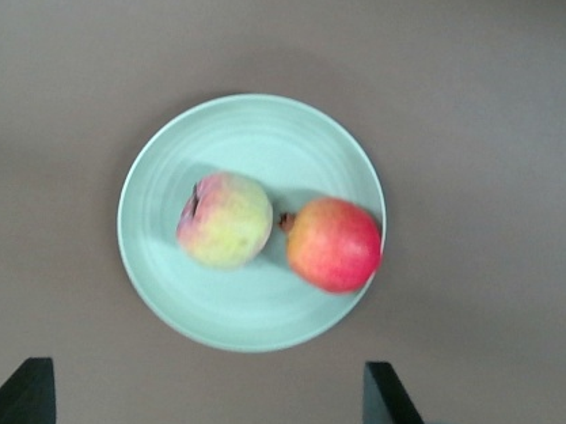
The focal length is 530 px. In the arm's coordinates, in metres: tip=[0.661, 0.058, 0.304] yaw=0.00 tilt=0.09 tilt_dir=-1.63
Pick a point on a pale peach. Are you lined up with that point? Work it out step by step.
Pale peach: at (225, 220)
Where the gripper would land: (232, 197)
Error right in the picture: about -0.005 m
Error up in the picture: about -0.016 m
Picture right, in the arm's axes = (cos(yaw), sin(yaw)) = (cos(0.00), sin(0.00)) = (1.000, 0.000)
Picture up, in the arm's axes = (-sin(yaw), cos(yaw)) = (0.000, 1.000)
Move = error right * picture right + error up * picture up = -0.005 * (1.000, 0.000) + (-0.016) * (0.000, 1.000) = (-0.005, -0.016) m
Target = tip + move = (0.661, 0.058) + (-0.005, -0.016) = (0.656, 0.042) m
Distance to move = sqrt((-0.005)^2 + (-0.016)^2) = 0.017 m
Lined up (within 0.02 m)? 0.017 < 0.02, so yes
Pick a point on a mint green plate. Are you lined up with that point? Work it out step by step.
Mint green plate: at (246, 315)
Where the gripper would land: (232, 197)
Error right in the picture: about 0.008 m
Error up in the picture: about -0.123 m
Picture right, in the arm's axes = (cos(yaw), sin(yaw)) = (cos(0.00), sin(0.00)) = (1.000, 0.000)
Picture up, in the arm's axes = (-sin(yaw), cos(yaw)) = (0.000, 1.000)
Move = error right * picture right + error up * picture up = 0.008 * (1.000, 0.000) + (-0.123) * (0.000, 1.000) = (0.008, -0.123) m
Target = tip + move = (0.661, 0.058) + (0.008, -0.123) = (0.669, -0.065) m
Distance to move = sqrt(0.008^2 + (-0.123)^2) = 0.123 m
Lined up (within 0.02 m)? 0.123 >= 0.02, so no
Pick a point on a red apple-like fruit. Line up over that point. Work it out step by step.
Red apple-like fruit: at (334, 242)
Where the gripper would land: (232, 197)
Error right in the picture: about 0.078 m
Error up in the picture: about -0.038 m
Picture right, in the arm's axes = (cos(yaw), sin(yaw)) = (cos(0.00), sin(0.00)) = (1.000, 0.000)
Picture up, in the arm's axes = (-sin(yaw), cos(yaw)) = (0.000, 1.000)
Move = error right * picture right + error up * picture up = 0.078 * (1.000, 0.000) + (-0.038) * (0.000, 1.000) = (0.078, -0.038) m
Target = tip + move = (0.661, 0.058) + (0.078, -0.038) = (0.739, 0.020) m
Distance to move = sqrt(0.078^2 + (-0.038)^2) = 0.087 m
Already lined up (within 0.02 m)? 0.087 >= 0.02, so no
